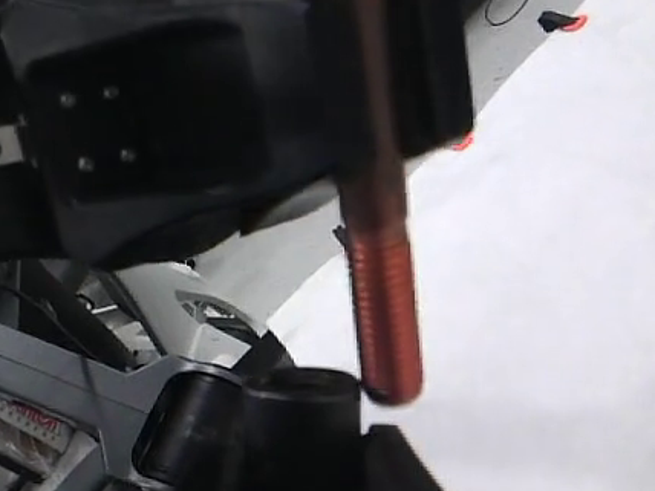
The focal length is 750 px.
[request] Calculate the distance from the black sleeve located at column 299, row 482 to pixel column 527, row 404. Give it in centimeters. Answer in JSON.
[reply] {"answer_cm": 43.9}
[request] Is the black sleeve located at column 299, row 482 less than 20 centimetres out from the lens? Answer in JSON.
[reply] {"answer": true}
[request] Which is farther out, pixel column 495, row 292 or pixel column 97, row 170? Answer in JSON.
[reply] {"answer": "pixel column 495, row 292"}
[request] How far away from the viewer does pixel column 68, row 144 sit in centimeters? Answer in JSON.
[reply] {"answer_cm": 12.8}
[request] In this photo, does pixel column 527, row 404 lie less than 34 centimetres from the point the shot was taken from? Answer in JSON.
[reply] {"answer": false}
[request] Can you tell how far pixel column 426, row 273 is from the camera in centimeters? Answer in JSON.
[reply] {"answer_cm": 66.5}
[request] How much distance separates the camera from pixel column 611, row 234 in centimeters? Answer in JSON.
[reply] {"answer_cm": 55.2}
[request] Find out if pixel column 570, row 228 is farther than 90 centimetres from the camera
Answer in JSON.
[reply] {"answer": false}
